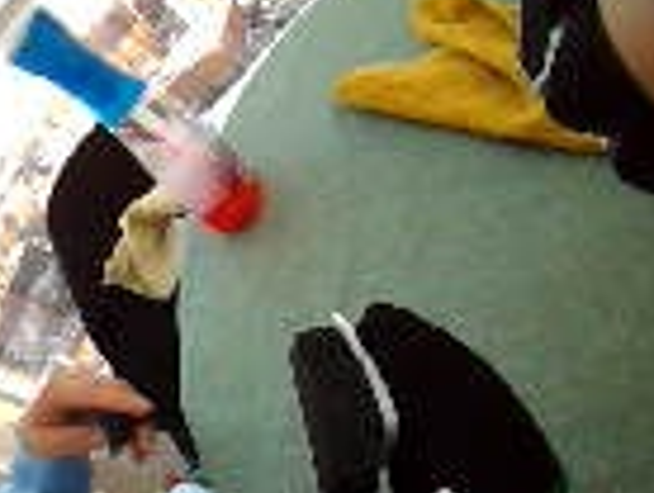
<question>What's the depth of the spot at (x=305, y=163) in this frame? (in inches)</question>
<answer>13.8 in</answer>
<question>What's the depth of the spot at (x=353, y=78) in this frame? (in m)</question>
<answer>0.331 m</answer>
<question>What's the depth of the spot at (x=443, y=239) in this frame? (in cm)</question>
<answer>23.7 cm</answer>
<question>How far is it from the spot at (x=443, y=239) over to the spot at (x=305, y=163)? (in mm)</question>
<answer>159 mm</answer>
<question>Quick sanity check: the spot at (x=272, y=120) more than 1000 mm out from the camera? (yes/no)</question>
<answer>No</answer>
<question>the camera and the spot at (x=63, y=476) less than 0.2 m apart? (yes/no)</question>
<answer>No</answer>
